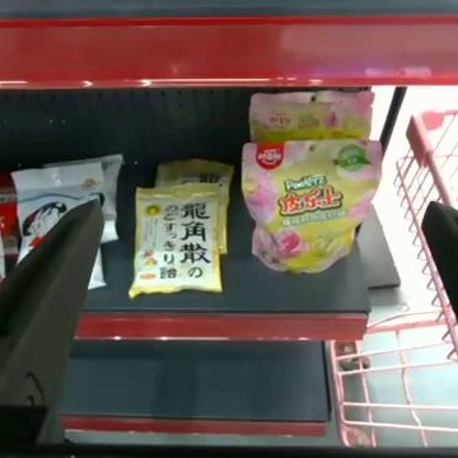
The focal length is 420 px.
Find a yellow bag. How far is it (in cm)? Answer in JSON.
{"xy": [177, 209], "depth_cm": 65.4}
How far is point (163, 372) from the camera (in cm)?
92.2
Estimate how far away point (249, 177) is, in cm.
51.5
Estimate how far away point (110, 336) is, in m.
0.603
